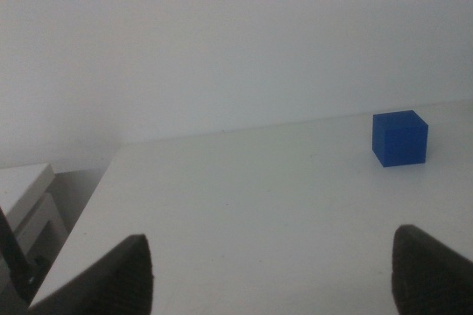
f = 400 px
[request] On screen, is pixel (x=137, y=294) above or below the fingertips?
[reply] below
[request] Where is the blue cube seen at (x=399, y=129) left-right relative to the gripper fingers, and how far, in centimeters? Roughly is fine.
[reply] right by 16 cm
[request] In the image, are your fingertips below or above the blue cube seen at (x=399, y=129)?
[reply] below
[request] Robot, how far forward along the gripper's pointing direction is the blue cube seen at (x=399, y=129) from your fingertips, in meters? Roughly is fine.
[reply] 0.35 m
